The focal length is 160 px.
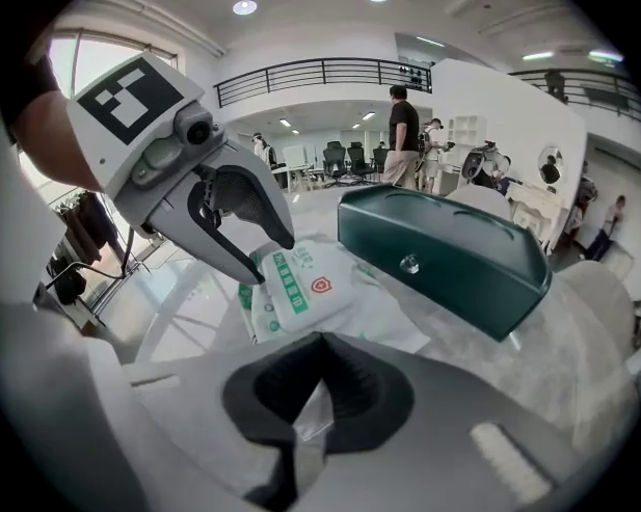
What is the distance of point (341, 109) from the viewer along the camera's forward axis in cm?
383.2

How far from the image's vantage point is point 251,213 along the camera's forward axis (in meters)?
0.158

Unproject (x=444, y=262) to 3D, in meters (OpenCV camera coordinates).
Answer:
(0.120, 0.006, 0.128)

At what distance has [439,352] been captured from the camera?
0.110 metres

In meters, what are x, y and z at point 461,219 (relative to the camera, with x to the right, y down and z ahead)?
(0.190, -0.049, 0.163)

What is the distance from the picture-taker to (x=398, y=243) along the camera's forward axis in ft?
0.536

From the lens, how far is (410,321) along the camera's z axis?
13.6 cm

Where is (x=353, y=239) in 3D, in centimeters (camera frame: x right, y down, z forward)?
(4.7, -2.3, 21.6)

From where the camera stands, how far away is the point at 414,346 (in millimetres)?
124

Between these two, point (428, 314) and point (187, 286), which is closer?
point (428, 314)

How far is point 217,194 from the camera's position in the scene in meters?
0.137

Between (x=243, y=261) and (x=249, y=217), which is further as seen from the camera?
(x=249, y=217)

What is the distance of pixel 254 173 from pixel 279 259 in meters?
0.094

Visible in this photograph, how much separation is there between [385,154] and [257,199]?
4.677 metres

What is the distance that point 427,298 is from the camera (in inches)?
6.12

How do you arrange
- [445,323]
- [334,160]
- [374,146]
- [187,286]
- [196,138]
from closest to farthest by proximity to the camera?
1. [196,138]
2. [445,323]
3. [187,286]
4. [334,160]
5. [374,146]

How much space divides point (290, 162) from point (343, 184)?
273.3cm

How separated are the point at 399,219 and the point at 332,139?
287.32 inches

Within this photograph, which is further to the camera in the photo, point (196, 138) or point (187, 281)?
point (187, 281)

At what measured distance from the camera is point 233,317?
0.543 ft

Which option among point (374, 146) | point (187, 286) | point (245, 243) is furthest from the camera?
point (374, 146)

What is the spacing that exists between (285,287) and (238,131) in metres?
6.810
